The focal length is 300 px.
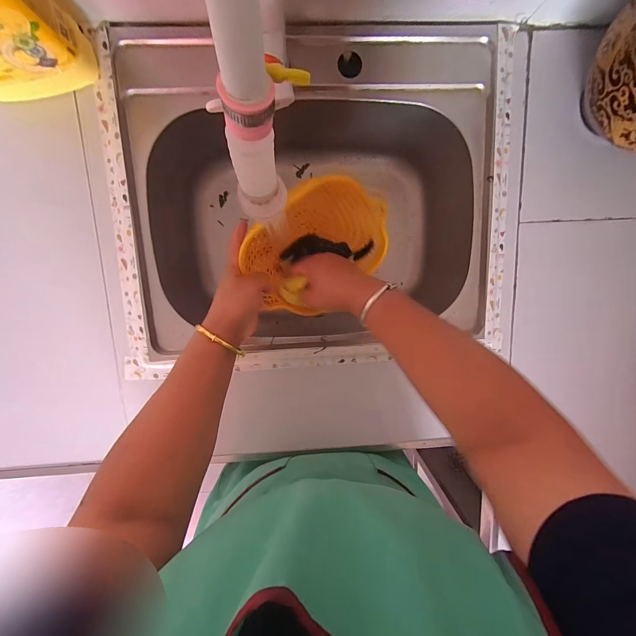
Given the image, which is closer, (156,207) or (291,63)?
(291,63)

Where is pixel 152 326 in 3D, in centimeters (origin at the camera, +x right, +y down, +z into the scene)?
(-23.6, 1.2, 42.7)

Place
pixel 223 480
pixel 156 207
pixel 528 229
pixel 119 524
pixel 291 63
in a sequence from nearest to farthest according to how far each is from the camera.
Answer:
pixel 119 524 < pixel 291 63 < pixel 156 207 < pixel 223 480 < pixel 528 229

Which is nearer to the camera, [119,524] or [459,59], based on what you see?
[119,524]

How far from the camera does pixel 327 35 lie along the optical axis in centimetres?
38.2

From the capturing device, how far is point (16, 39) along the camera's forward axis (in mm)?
294

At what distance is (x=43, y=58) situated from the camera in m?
0.321

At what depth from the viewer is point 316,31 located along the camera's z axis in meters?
0.379

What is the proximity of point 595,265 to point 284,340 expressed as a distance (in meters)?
0.613

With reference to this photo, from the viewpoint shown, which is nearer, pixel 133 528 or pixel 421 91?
pixel 133 528

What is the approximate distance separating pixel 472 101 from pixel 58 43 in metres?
0.497

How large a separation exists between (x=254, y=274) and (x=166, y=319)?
17.6cm

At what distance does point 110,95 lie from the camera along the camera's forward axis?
374mm

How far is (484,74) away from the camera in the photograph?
401 millimetres

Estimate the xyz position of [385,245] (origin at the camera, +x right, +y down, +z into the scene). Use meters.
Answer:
(0.094, -0.101, 0.421)

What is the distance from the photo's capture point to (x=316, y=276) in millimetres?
359

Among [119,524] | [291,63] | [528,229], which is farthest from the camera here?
[528,229]

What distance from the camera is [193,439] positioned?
30.1cm

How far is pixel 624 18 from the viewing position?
1.064ft

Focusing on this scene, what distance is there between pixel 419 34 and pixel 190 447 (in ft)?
1.878

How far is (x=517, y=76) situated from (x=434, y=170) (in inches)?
6.03

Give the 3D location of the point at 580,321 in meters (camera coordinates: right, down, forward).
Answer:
(0.549, 0.008, 0.629)

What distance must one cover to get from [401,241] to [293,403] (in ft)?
1.258
